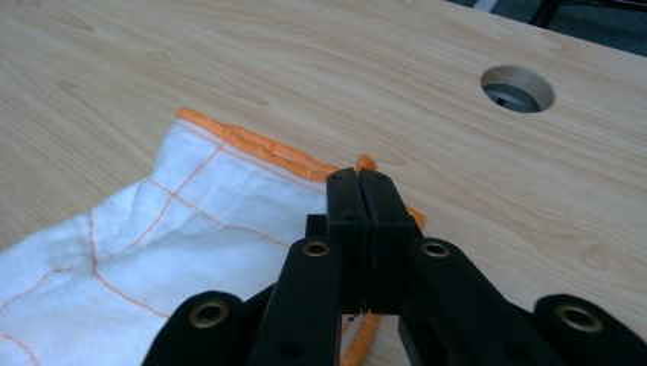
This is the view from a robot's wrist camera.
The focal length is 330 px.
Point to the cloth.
(153, 244)
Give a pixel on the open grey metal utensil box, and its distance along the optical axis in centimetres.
No open grey metal utensil box in view
